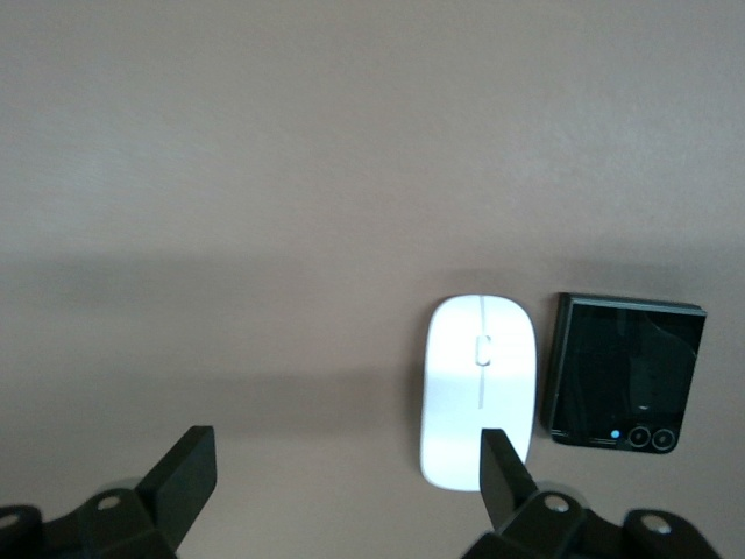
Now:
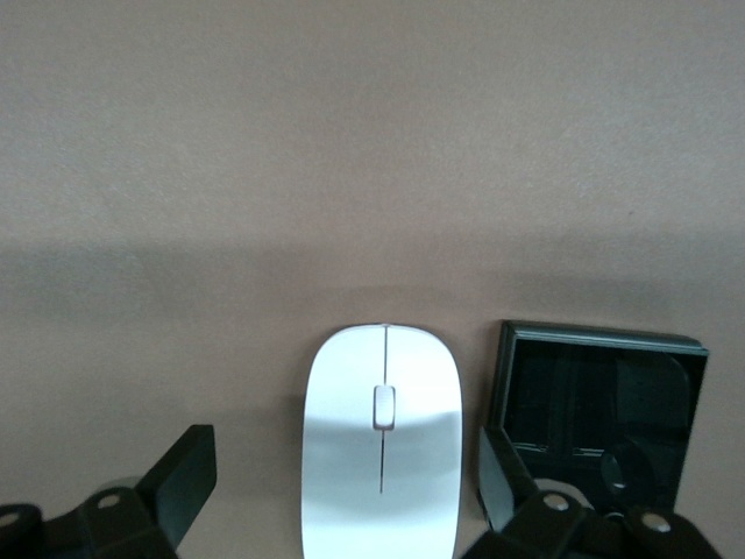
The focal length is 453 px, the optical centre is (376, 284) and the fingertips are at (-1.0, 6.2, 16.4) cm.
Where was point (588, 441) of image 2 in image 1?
[620, 378]
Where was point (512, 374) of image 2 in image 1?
[570, 329]
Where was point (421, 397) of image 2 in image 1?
[508, 344]
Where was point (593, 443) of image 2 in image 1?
[623, 379]
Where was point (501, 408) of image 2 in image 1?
[560, 354]
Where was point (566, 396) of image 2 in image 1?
[606, 344]
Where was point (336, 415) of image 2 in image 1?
[449, 358]
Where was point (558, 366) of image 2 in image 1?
[601, 322]
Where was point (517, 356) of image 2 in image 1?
[573, 316]
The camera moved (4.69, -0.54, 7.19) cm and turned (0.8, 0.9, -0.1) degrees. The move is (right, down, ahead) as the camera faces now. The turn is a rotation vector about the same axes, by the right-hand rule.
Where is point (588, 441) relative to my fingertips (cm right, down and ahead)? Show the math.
Match in image 1: (620, 378)
Lens distortion: small
Without the rotation = (620, 378) rotated by (-0.8, -0.9, 0.1) degrees = (611, 384)
Shift in y = 384 - 441 = -57 px
Pixels from centre = 384 - 284 = 100 px
Depth = (focal length * move down - pixels from centre * move ahead) / shift = (453 * (-0.54) - 100 * 7.19) / (-57) = (-244.62 - 719) / (-57) = -963.62 / (-57) = 16.9 cm
Right of the camera = (x - centre x) * depth / focal length = (588 - 376) * 16.9 / 453 = 7.9 cm
Down from the camera = (y - centre y) * depth / focal length = (441 - 284) * 16.9 / 453 = 5.9 cm
From the fingertips = (right, down, depth) - fingertips = (7.9, 5.9, 16.9) - (-1.0, 6.2, 16.4) = (8.9, -0.3, 0.5) cm
Would the fingertips close on that exact spot? no
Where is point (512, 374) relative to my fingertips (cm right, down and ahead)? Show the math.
Match in image 1: (570, 329)
Lens distortion: small
Without the rotation = (570, 329) rotated by (-0.8, -0.9, 0.1) degrees = (562, 335)
Shift in x = 562 - 512 = 50 px
Pixels from centre = 562 - 376 = 186 px
Depth = (focal length * move right - pixels from centre * move ahead) / shift = (453 * 4.69 - 186 * 7.19) / 50 = (2124.57 - 1337.34) / 50 = 787.23 / 50 = 15.7 cm
Right of the camera = (x - centre x) * depth / focal length = (512 - 376) * 15.7 / 453 = 4.7 cm
Down from the camera = (y - centre y) * depth / focal length = (374 - 284) * 15.7 / 453 = 3.1 cm
From the fingertips = (right, down, depth) - fingertips = (4.7, 3.1, 15.7) - (-1.0, 6.2, 16.4) = (5.7, -3.1, -0.7) cm
Would the fingertips close on that exact spot? no
